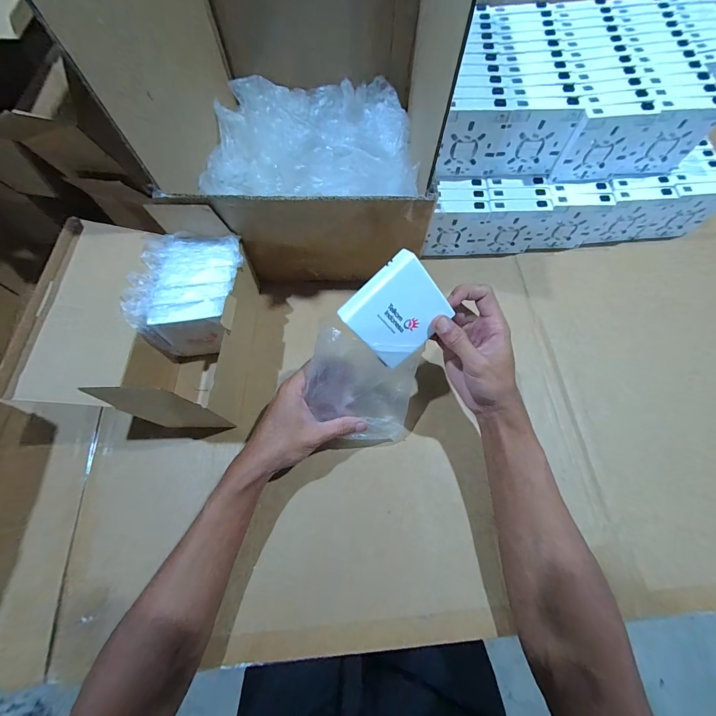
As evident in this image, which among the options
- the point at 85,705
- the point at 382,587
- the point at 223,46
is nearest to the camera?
the point at 85,705

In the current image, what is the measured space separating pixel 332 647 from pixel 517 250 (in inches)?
22.10

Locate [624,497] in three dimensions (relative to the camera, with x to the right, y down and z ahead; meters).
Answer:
(0.310, 0.161, 0.383)

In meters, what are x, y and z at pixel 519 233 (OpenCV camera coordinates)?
(0.235, -0.182, 0.482)

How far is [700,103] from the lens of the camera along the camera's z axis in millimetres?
386

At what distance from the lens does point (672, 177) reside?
463 millimetres

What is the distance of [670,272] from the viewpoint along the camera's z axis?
0.496 m

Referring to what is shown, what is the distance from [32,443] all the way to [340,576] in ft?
1.343

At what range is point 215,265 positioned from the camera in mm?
388

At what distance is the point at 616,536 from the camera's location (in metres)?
0.367

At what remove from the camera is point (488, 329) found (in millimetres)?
340

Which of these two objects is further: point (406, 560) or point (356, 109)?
point (356, 109)

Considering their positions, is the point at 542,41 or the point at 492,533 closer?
the point at 492,533

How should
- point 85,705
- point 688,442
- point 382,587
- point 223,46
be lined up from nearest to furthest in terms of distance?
point 85,705
point 382,587
point 688,442
point 223,46

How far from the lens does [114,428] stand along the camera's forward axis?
16.06 inches

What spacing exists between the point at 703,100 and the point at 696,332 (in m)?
0.284

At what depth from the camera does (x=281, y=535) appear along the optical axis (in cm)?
36.9

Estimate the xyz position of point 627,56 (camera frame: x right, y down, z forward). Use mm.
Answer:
(341, -380, 417)

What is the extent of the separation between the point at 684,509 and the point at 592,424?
0.407ft

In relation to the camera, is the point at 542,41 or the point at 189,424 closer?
the point at 189,424

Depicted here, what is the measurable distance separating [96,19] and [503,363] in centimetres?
45.1

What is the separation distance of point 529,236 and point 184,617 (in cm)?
60.8

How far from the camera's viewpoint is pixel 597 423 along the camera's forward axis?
0.417m
